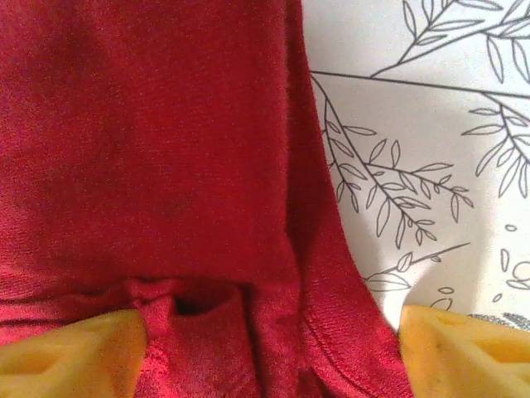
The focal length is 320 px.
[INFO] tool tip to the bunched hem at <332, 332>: 17 millimeters
